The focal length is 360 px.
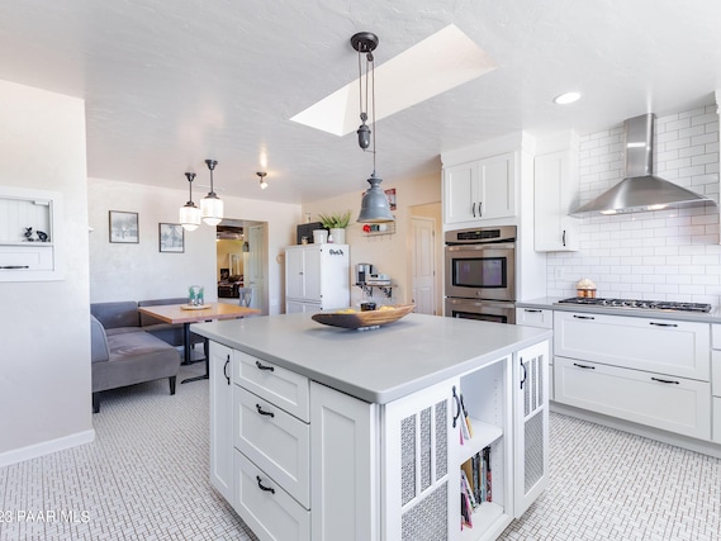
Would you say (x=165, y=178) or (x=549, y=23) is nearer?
(x=549, y=23)

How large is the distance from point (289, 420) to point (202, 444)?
1.65 m

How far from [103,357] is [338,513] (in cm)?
283

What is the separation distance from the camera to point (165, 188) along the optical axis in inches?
215

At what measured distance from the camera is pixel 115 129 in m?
3.08

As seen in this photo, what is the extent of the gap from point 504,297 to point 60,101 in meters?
3.67

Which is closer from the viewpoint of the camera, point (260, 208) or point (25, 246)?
point (25, 246)

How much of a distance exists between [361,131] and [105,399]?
3.47m

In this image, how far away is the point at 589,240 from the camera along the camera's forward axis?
3212 millimetres

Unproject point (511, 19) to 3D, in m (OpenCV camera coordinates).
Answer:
(0.72, -1.19, 1.68)

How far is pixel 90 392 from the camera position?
8.64ft

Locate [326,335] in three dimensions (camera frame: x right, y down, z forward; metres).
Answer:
(-0.16, 0.31, 1.72)

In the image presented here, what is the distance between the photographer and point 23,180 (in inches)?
93.2

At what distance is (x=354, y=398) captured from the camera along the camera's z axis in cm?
104

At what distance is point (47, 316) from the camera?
8.07ft

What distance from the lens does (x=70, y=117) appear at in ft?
8.28

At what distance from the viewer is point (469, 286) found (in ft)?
11.4

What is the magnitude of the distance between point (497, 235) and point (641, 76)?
4.88 feet

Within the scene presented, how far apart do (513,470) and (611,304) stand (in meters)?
1.83

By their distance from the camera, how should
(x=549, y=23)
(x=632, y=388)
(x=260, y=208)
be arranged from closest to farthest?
1. (x=549, y=23)
2. (x=632, y=388)
3. (x=260, y=208)

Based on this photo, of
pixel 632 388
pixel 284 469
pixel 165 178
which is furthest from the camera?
pixel 165 178

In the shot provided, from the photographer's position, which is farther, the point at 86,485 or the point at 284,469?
the point at 86,485

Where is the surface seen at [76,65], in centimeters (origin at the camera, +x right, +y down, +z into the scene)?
(-161, -117, 210)
